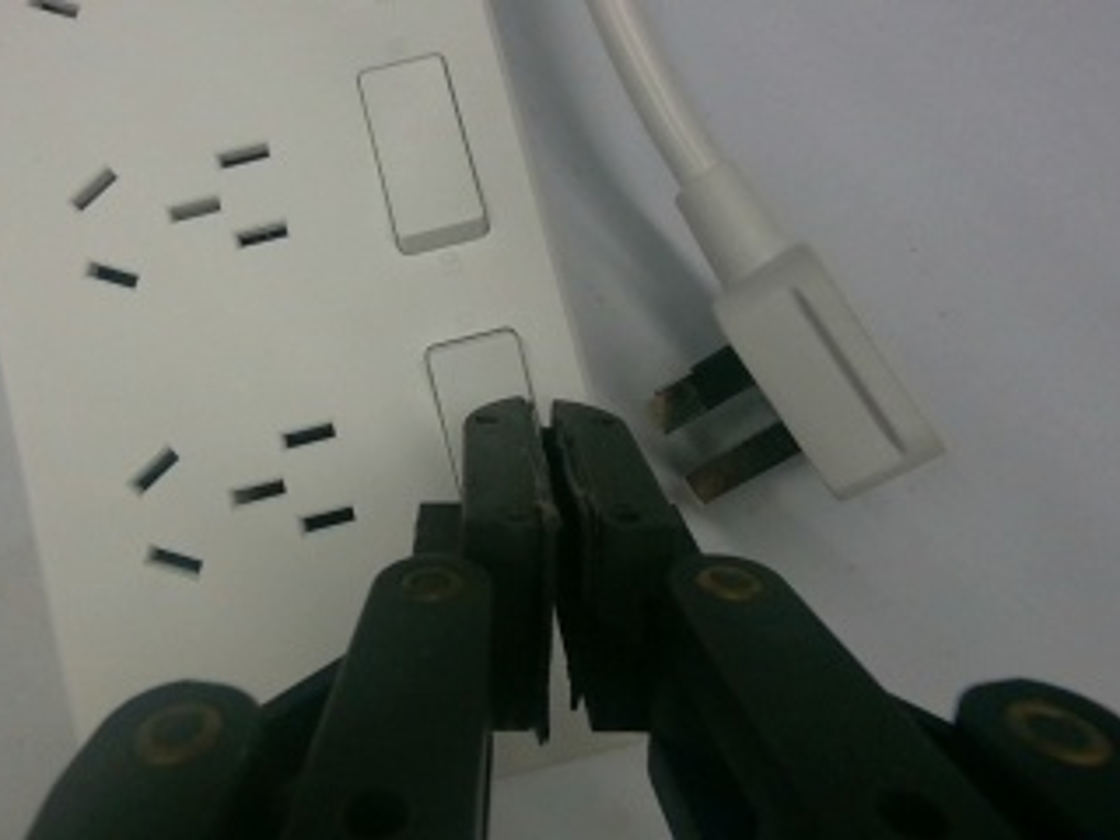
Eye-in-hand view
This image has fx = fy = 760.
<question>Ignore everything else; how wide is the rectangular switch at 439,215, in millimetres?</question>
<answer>The true width of the rectangular switch at 439,215 is 14 mm.</answer>
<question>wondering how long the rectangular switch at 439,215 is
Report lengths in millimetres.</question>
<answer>The actual length of the rectangular switch at 439,215 is close to 29 mm.</answer>
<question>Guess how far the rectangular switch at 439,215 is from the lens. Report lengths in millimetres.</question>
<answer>Seen from the camera, the rectangular switch at 439,215 lies at a depth of 113 mm.</answer>
